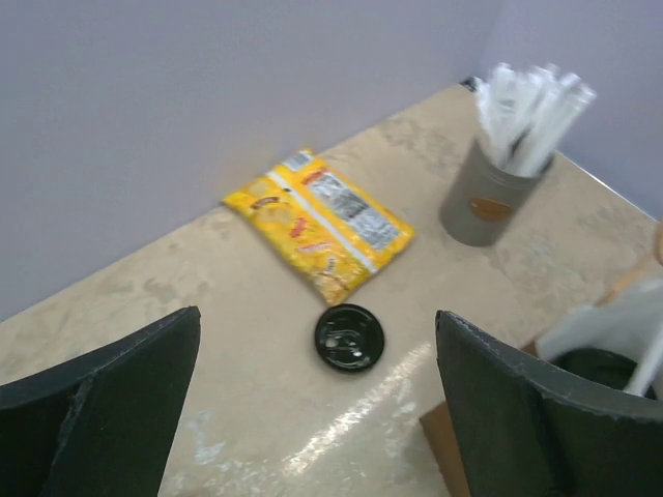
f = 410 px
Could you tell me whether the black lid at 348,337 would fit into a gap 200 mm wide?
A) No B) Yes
B

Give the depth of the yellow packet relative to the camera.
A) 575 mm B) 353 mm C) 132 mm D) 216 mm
A

